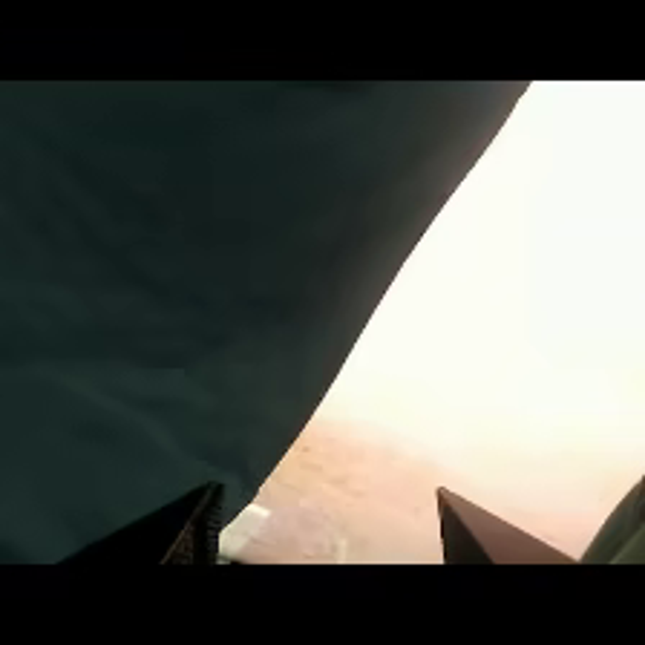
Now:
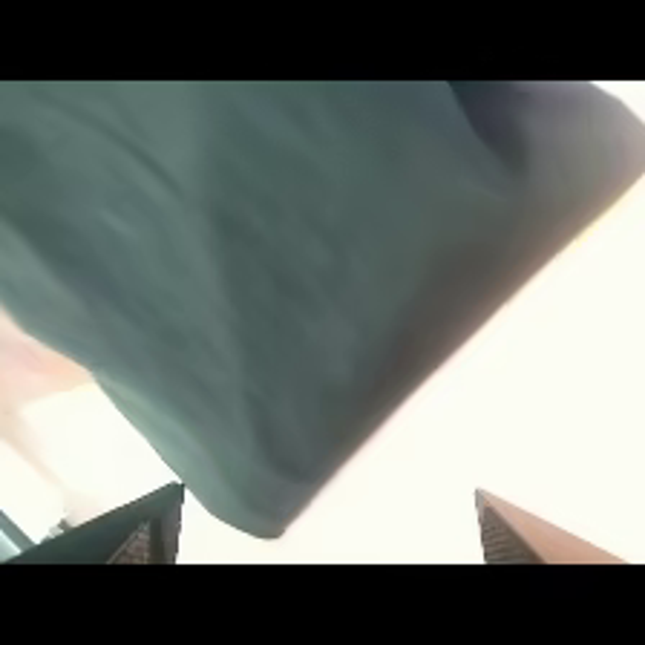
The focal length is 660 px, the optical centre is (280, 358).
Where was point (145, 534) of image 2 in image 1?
on the gripper
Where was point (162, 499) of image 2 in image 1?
on the gripper
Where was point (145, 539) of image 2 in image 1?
on the gripper
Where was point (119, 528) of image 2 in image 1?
on the gripper
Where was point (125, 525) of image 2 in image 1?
on the gripper
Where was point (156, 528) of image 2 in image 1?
on the gripper
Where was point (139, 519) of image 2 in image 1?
on the gripper
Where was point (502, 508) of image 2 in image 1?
on the gripper
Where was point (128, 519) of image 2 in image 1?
on the gripper
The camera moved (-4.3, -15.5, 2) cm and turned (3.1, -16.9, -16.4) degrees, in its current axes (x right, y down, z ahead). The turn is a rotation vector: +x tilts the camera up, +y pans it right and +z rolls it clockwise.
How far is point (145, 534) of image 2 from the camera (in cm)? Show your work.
In image 1: it moves with the camera, so can't triangulate
Estimated depth ≈ 13.7 cm
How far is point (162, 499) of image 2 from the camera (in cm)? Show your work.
In image 1: it moves with the camera, so can't triangulate
Estimated depth ≈ 15.1 cm
